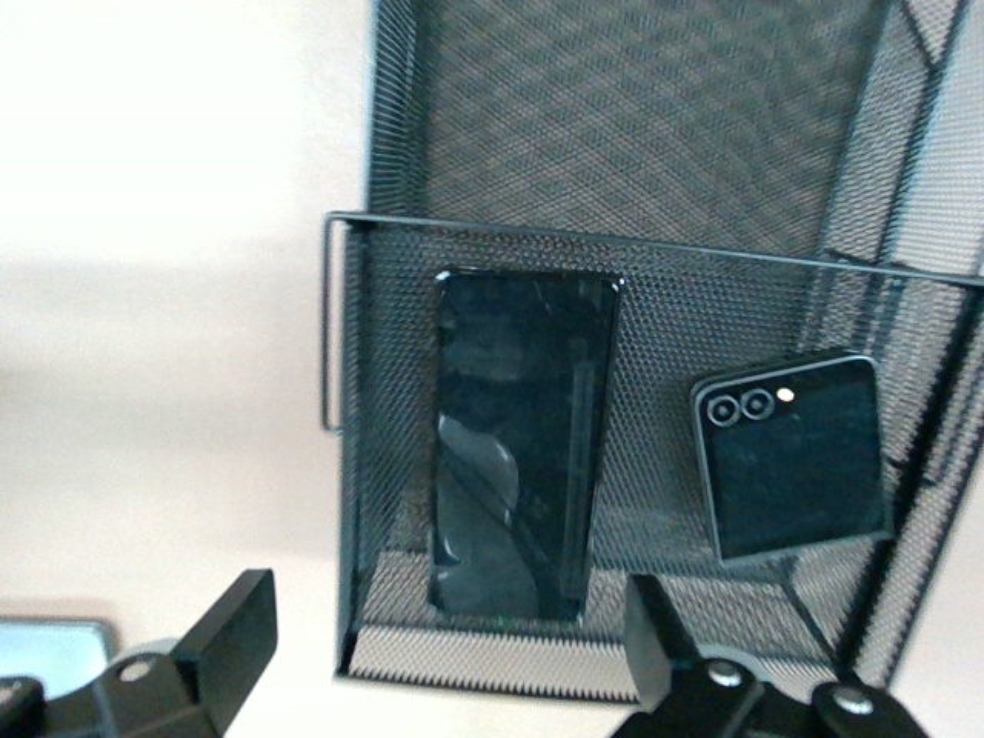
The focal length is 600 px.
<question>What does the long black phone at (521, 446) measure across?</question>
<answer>2.7 inches</answer>
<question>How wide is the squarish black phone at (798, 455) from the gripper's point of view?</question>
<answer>2.9 inches</answer>
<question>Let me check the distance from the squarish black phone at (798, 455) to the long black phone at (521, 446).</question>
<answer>4.4 inches</answer>
